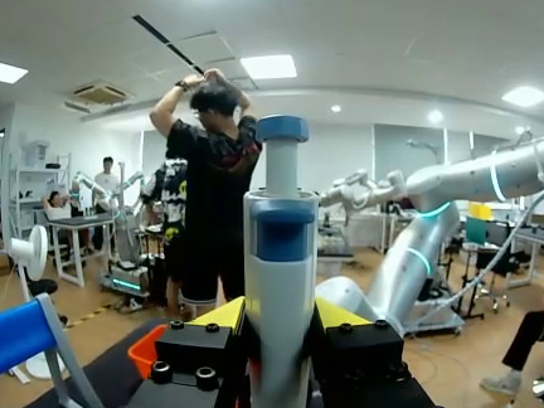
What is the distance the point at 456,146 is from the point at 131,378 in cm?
623.6

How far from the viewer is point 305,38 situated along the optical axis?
2240 millimetres

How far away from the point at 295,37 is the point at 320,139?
2963mm

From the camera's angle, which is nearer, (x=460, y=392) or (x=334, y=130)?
(x=460, y=392)

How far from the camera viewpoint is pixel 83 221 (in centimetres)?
268.6

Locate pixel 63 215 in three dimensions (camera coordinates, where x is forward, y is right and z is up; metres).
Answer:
(3.058, -3.067, -0.185)

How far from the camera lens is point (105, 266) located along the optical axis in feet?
9.648

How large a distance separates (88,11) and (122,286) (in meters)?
2.648

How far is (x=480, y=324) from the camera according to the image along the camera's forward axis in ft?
5.626

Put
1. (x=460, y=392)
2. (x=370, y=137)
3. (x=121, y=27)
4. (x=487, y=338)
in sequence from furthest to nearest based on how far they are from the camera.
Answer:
(x=370, y=137) → (x=121, y=27) → (x=487, y=338) → (x=460, y=392)

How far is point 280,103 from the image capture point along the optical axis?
4.081 meters

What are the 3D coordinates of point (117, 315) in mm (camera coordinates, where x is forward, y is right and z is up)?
(2036, -1438, -1039)

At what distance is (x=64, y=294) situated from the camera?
7.182 ft

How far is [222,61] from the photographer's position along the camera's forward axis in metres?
2.741

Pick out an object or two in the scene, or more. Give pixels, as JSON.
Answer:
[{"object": "pipette", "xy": [280, 289]}]

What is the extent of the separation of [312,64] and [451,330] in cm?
315.5

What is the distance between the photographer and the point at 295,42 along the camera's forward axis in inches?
91.92

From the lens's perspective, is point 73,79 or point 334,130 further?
point 334,130
